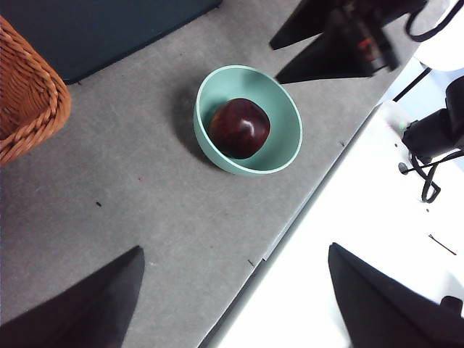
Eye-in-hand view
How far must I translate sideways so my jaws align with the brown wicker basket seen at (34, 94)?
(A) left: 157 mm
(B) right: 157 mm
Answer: (A) left: 157 mm
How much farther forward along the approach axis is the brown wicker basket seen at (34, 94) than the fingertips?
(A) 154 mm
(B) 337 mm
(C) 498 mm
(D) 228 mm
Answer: (A) 154 mm
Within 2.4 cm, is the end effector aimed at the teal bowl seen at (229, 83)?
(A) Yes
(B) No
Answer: (B) No
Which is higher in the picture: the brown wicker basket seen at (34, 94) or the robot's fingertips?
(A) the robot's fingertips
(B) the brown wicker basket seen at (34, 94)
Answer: (B) the brown wicker basket seen at (34, 94)
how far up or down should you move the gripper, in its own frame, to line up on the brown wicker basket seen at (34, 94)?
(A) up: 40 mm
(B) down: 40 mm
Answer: (A) up: 40 mm
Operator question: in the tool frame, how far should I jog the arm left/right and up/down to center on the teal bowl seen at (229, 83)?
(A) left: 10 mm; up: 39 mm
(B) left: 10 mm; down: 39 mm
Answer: (A) left: 10 mm; up: 39 mm
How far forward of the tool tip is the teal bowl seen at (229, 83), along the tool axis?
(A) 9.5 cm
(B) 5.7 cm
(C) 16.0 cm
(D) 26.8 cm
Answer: (D) 26.8 cm
